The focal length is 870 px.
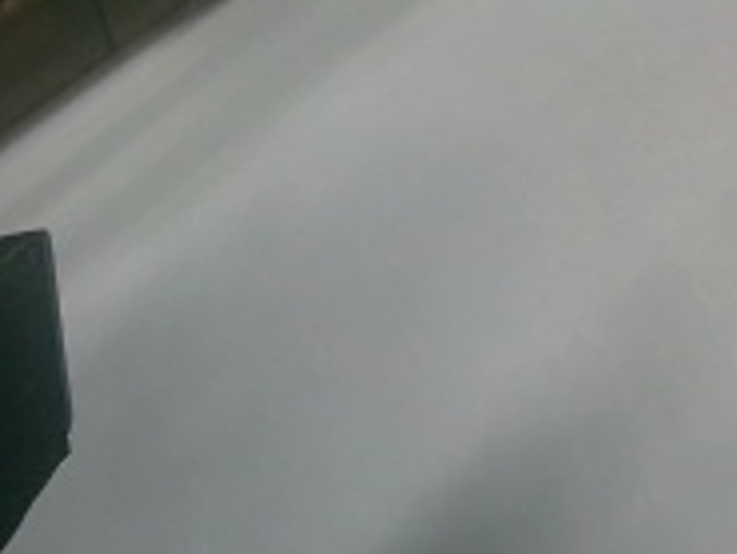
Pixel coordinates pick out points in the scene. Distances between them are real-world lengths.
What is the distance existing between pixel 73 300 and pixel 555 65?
0.123 m

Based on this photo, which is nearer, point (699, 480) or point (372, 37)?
point (699, 480)

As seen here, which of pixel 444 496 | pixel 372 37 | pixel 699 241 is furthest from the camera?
pixel 372 37

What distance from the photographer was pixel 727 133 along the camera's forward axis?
199 mm

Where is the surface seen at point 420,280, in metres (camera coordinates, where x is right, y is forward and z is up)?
(0.011, 0.183, -0.001)

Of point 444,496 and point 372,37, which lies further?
point 372,37

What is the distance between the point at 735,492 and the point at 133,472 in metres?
0.114

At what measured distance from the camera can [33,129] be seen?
19.9 cm

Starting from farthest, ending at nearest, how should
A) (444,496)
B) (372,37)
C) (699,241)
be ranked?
(372,37) → (699,241) → (444,496)

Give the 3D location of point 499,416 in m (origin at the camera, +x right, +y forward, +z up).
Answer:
(0.026, 0.170, -0.027)

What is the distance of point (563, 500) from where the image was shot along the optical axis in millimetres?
163

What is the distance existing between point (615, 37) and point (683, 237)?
57 millimetres

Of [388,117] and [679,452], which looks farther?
[388,117]

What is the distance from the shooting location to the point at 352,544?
0.160 m

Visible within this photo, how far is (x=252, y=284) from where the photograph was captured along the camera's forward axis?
182 millimetres

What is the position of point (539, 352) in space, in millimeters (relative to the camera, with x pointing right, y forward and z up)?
(35, 176, -15)

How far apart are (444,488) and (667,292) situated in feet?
0.209

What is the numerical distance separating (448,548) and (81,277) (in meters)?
0.092

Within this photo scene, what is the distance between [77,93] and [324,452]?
0.336ft

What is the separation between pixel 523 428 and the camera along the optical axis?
16.9cm

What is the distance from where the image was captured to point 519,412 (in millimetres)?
171

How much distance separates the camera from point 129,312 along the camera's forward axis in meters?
0.180

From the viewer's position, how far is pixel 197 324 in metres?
0.178
